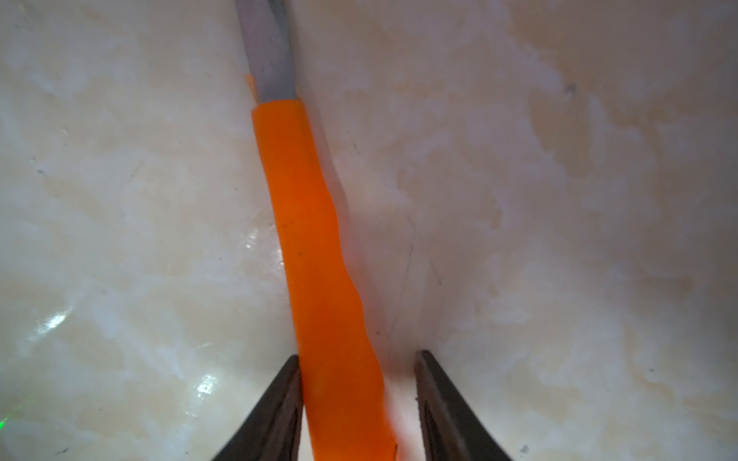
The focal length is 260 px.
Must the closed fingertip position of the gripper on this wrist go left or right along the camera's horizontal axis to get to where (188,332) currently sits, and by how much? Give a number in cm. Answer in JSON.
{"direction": "left", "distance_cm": 6.4}

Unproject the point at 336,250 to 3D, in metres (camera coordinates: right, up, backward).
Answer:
(-0.008, -0.008, -0.082)

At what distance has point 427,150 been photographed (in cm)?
8.0

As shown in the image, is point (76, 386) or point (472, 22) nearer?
point (472, 22)

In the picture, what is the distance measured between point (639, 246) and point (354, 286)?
0.09 meters

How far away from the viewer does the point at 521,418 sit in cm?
9.9

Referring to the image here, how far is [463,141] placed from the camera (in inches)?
3.13

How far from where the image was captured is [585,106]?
0.250 feet

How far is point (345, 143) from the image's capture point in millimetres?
81

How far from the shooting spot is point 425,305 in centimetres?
9.1

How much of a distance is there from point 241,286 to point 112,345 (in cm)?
5.8

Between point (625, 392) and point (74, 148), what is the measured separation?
20.8 centimetres

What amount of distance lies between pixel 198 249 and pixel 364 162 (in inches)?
2.49

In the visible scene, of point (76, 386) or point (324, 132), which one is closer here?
point (324, 132)

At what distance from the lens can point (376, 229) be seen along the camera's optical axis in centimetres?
8.6

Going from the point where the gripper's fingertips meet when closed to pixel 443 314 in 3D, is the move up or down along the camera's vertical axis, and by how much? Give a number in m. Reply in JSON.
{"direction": "up", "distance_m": 0.021}

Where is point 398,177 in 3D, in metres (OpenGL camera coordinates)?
(0.012, 0.014, -0.082)

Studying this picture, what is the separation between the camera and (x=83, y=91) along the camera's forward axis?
8.1 cm

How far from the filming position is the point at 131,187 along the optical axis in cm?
8.6

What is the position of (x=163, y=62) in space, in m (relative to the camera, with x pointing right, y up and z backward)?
(-0.060, 0.046, -0.078)

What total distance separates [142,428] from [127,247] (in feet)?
0.23

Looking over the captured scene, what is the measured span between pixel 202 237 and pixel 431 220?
0.08 meters

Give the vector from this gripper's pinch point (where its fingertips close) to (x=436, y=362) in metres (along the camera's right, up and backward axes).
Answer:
(0.025, 0.007, 0.008)

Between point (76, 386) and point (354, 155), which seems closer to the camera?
point (354, 155)

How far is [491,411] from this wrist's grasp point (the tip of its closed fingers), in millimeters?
52
